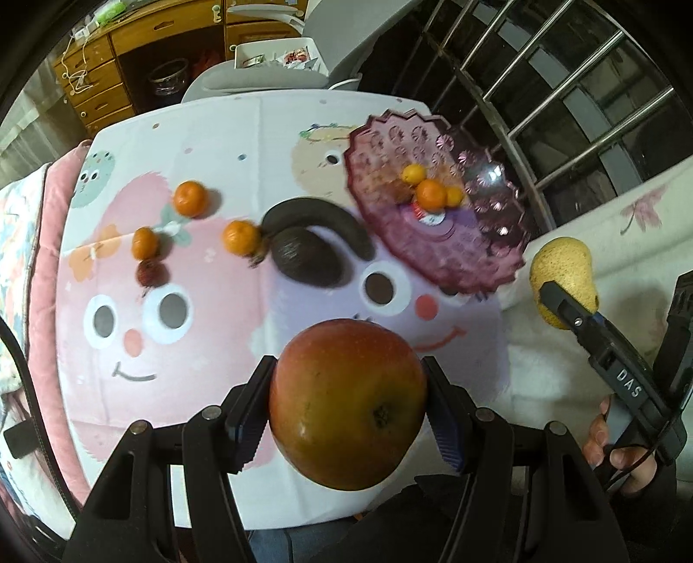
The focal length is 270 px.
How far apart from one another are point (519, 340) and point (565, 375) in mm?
95

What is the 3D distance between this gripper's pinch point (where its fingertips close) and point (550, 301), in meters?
0.143

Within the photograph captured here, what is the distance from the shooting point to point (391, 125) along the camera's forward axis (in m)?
0.311

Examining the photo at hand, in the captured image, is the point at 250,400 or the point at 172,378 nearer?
the point at 250,400

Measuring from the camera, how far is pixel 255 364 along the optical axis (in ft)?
0.882

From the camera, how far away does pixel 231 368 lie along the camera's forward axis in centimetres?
26.2

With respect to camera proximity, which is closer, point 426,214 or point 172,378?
point 172,378

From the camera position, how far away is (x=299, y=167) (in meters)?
0.328

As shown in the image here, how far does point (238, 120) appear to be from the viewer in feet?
1.064

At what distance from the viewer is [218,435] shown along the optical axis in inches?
2.60

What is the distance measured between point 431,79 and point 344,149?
18.66 inches

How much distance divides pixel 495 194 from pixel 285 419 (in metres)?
0.414

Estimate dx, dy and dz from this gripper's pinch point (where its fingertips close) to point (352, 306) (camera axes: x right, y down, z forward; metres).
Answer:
(0.009, -0.020, 0.174)

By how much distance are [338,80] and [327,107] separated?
187 mm

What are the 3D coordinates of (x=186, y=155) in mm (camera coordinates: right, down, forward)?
(-228, -199, 296)

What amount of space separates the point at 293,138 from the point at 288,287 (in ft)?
0.735

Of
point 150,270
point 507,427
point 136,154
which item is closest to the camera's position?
point 507,427

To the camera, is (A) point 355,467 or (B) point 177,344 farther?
(B) point 177,344

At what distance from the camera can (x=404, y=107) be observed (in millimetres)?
406

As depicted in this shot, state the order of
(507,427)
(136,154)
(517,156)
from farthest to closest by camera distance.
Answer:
(517,156)
(136,154)
(507,427)

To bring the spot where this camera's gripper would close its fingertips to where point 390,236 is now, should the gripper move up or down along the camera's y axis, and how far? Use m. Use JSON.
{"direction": "up", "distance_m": 0.096}

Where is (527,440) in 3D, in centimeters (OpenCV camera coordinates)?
(5.6, 4.6, 5.9)

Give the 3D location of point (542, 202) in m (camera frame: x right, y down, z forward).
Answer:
(0.346, -0.161, 0.353)

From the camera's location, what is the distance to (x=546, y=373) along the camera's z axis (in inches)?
10.67

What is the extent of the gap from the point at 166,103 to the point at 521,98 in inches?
61.11

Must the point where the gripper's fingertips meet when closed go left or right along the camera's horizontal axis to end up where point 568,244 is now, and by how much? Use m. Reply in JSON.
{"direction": "right", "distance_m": 0.163}

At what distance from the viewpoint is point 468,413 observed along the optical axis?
7.1 cm
